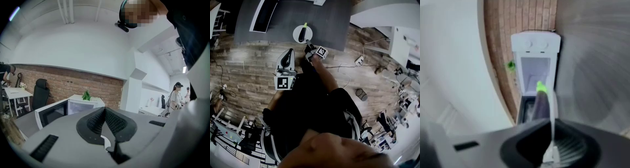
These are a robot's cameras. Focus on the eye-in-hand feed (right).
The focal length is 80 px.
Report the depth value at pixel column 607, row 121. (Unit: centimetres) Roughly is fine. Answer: about 7 cm
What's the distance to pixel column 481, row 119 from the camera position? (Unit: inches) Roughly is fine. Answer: about 68 in
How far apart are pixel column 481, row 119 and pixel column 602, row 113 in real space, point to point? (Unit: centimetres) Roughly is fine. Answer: about 207 cm
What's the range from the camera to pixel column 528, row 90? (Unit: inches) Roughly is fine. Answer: about 25 in
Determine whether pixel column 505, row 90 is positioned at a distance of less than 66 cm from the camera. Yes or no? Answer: no
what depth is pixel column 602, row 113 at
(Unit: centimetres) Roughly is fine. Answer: about 8 cm
